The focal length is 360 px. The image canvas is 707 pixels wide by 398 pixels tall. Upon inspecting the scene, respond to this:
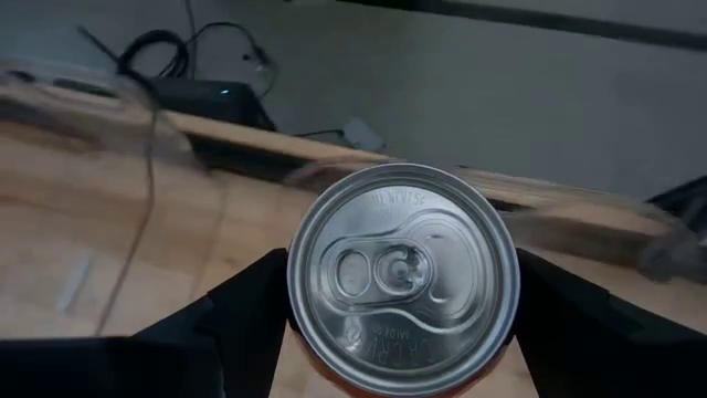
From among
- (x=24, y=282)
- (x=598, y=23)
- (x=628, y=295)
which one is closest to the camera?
(x=628, y=295)

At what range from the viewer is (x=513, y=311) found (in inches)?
3.20

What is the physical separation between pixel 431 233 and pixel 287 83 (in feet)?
3.46

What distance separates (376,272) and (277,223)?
197 millimetres

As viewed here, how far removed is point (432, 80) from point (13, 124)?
88.9cm

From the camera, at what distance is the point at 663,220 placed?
8.90 inches

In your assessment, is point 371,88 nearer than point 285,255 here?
No

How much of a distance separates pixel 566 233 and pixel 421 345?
0.674 ft

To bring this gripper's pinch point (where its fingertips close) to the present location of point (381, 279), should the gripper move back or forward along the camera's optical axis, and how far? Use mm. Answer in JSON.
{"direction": "back", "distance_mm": 22}

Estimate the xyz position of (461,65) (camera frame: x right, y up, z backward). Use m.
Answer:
(0.291, 0.379, -1.001)

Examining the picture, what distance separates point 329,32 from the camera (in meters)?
1.08

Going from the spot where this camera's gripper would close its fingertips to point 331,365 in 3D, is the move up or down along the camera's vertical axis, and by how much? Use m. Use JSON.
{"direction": "down", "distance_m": 0.018}

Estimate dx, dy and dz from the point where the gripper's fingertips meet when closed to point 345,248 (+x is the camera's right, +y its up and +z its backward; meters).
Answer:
(-0.013, 0.007, 0.020)

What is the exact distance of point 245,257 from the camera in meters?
0.27

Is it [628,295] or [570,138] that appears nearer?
[628,295]

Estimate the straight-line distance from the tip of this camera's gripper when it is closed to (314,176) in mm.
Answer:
176

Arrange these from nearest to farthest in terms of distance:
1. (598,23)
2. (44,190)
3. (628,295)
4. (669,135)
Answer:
(628,295), (44,190), (669,135), (598,23)

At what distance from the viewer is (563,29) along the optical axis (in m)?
1.01

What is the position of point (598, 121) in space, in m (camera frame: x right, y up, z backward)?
(0.626, 0.208, -0.925)

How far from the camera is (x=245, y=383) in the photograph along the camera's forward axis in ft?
0.23

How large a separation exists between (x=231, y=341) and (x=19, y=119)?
39.5 centimetres

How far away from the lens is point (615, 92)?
94.6 centimetres

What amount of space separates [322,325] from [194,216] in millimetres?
232

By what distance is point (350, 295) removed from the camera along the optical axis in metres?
0.09

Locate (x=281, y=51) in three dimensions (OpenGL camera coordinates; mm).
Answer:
(-230, 455, -1088)

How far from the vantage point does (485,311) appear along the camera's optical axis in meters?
0.08
